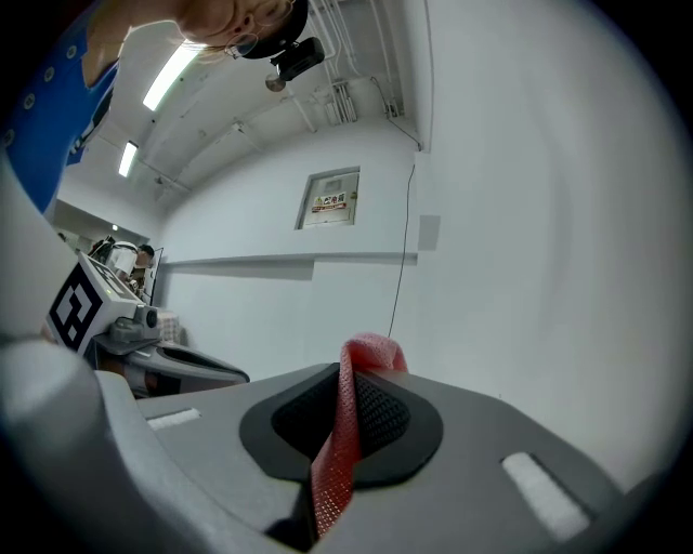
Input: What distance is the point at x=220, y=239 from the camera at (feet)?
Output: ~4.9 feet
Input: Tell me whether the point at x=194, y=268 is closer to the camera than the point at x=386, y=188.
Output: no
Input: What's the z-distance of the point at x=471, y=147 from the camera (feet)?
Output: ~1.0 feet
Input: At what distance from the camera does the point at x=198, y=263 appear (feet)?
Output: ~5.6 feet
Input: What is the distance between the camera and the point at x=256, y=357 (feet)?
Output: ~3.9 feet
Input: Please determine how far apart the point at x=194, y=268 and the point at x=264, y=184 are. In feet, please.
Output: ~5.1 feet
